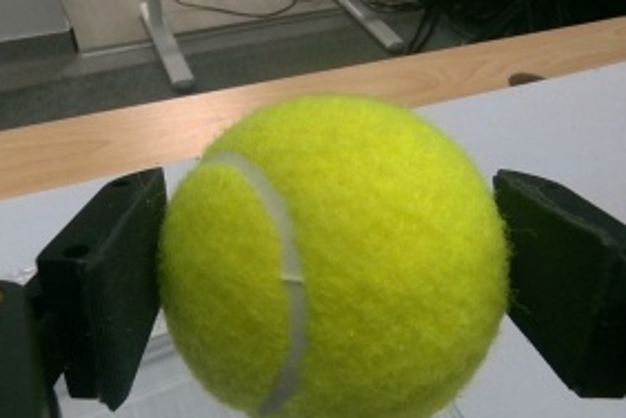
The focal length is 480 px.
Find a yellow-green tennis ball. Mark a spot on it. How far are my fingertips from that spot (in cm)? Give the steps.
Where the fingertips would meet: at (318, 223), depth ≈ 10.8 cm
Yellow-green tennis ball: at (334, 245), depth ≈ 7.9 cm
Ahead = object depth - fingertip depth = 7.9 - 10.8 = -2.9 cm
Right of the fingertips ≈ 0.1 cm
Down from the fingertips ≈ 0.5 cm
Distance = √(ahead² + right² + down²) = √((-2.9)² + 0.1² + 0.5²) = 2.9 cm
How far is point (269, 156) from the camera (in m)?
0.086
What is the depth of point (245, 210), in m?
0.084
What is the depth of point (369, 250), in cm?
7.9
